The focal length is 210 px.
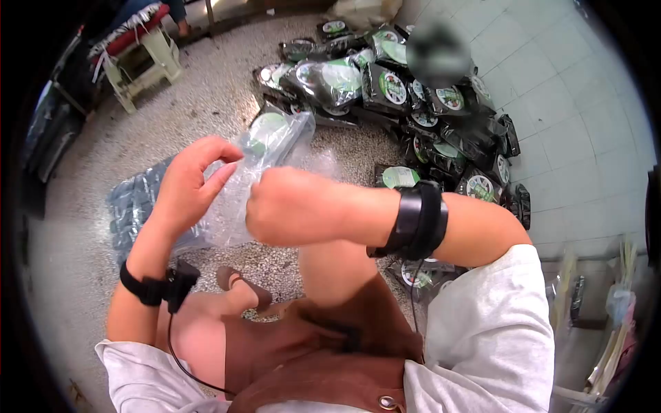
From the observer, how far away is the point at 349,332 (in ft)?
1.075

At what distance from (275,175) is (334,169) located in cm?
67.5

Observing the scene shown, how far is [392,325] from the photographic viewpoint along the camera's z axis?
35.1 cm

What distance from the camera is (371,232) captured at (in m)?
0.193

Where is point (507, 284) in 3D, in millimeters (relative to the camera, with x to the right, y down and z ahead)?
(164, 64, 151)

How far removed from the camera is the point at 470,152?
0.683 meters

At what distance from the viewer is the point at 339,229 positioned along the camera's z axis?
192 mm

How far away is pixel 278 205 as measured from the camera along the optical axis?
7.19 inches

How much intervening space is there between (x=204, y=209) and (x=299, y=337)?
249mm

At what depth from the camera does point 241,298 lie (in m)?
0.525

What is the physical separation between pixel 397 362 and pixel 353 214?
0.669ft

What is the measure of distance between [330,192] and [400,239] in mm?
79

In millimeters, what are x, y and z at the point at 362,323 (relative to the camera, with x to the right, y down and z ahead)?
(39, 186, 341)

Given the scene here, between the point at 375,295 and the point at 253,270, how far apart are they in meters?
0.531

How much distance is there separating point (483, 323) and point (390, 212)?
0.472ft

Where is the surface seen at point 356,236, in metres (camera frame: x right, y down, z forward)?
(0.015, 0.016, 0.196)

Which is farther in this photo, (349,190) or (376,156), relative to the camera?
(376,156)

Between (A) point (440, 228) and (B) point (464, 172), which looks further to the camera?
(B) point (464, 172)

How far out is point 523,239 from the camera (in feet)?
0.566

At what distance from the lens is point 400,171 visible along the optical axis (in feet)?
2.659
